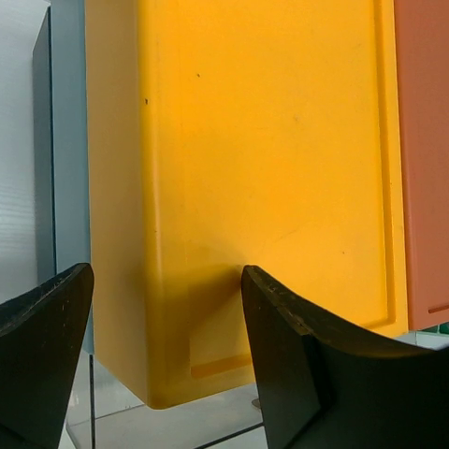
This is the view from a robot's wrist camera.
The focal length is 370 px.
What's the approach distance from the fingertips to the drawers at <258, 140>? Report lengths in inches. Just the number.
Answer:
1.9
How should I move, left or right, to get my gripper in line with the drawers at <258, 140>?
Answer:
right
